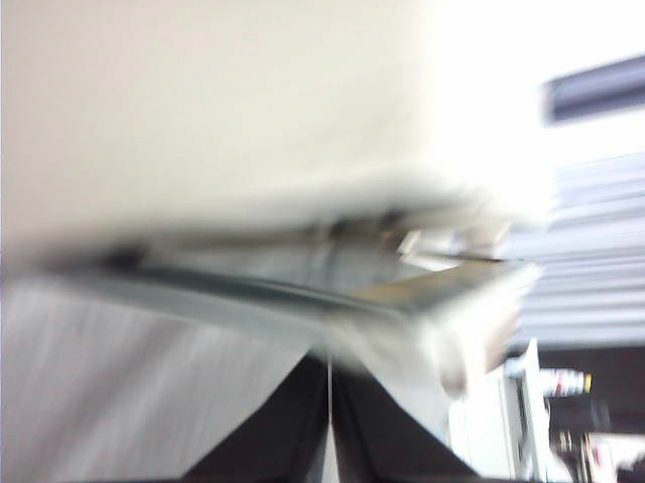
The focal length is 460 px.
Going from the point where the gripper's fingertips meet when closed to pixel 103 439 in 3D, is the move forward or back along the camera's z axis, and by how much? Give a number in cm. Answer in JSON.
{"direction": "forward", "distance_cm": 10.6}

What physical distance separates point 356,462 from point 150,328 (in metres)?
0.212

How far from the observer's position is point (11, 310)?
19.8 cm

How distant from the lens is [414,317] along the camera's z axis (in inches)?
4.76

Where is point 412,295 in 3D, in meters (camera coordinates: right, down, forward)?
(0.025, 0.016, 0.140)

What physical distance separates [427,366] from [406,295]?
2.6 cm

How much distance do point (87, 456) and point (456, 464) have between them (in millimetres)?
216

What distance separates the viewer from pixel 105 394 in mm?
233

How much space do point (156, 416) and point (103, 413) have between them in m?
0.034

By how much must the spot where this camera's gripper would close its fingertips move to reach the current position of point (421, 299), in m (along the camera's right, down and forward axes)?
(0.027, -0.012, 0.018)

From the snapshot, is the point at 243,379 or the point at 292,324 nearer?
the point at 292,324

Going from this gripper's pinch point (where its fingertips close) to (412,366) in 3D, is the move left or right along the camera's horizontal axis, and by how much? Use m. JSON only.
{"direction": "right", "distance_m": 0.020}

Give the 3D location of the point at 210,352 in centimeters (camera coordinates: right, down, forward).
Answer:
(-7.8, 7.2, 29.9)

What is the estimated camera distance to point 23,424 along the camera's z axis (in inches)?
7.78

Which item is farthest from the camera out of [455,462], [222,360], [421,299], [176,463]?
[222,360]

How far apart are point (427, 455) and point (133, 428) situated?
22.1cm

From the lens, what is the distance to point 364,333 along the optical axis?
0.368 ft

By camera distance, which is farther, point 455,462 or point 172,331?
point 172,331

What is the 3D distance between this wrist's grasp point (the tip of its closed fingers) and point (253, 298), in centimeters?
2.6

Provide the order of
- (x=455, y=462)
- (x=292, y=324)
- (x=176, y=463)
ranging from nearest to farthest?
(x=455, y=462) < (x=292, y=324) < (x=176, y=463)

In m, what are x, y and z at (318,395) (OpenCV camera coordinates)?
(-0.002, 0.031, 0.092)

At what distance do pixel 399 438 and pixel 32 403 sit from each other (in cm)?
19.5

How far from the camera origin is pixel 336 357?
0.105 m

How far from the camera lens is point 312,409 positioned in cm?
8.5

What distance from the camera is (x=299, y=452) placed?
0.242 feet

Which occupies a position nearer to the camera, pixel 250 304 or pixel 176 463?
pixel 250 304

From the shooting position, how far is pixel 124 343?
0.245 meters
